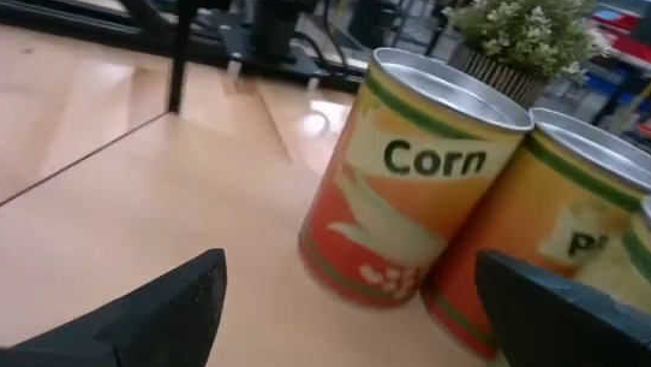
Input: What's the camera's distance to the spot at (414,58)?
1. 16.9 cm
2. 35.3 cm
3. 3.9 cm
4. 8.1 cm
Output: 1
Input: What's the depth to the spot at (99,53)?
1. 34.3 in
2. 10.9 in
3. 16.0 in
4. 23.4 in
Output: 3
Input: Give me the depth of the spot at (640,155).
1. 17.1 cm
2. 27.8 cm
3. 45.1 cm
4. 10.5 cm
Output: 1
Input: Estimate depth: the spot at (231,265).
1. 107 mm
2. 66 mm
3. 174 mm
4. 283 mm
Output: 3
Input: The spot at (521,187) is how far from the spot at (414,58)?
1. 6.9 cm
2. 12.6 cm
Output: 1
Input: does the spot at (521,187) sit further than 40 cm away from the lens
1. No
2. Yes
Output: 1
